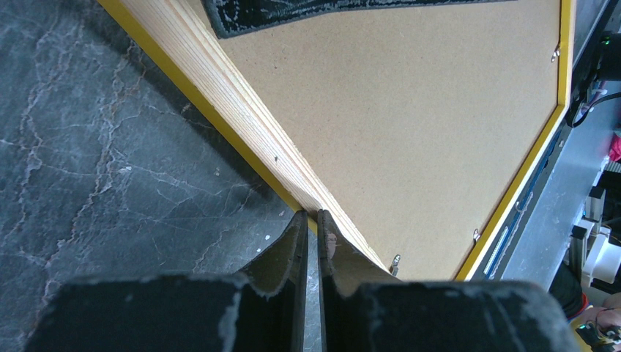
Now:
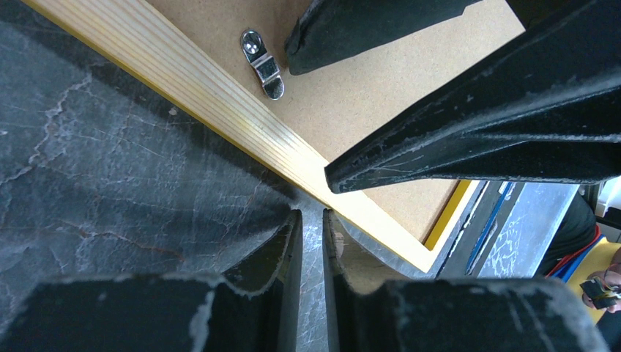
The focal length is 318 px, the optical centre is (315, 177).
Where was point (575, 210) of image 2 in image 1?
[561, 280]
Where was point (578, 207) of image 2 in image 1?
[563, 277]
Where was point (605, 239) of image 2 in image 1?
[592, 306]
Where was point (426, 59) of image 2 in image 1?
[422, 192]
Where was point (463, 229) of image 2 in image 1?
hidden
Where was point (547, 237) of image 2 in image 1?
hidden
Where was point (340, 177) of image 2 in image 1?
moved
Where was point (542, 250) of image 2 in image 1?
hidden
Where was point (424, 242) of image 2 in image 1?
hidden
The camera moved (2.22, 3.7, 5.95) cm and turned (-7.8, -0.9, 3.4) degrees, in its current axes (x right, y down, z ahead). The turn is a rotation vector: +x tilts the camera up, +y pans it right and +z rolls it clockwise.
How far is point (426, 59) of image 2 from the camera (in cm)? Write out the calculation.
Match in image 1: (422, 192)
Lens distortion: small
Without the rotation = (422, 192) rotated by (7.8, 0.9, -3.4) degrees = (427, 142)
Shift in y = 142 - 59 = 83 px
Pixels from centre = 142 - 177 = -35 px
Depth = (focal length * move down - pixels from centre * move ahead) / shift = (318 * 3.7 - (-35) * 5.95) / 83 = (1176.6 - (-208.25)) / 83 = 1384.85 / 83 = 16.7 cm
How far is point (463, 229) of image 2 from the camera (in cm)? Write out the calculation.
Match in image 1: hidden, so can't triangulate
Depth ~ 31.5 cm
